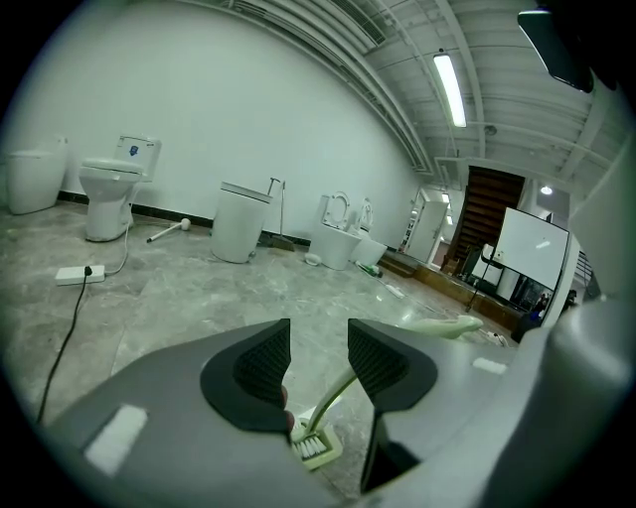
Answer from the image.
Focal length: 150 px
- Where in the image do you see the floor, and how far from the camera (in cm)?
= (200, 299), 47.6 centimeters
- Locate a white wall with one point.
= (249, 120)
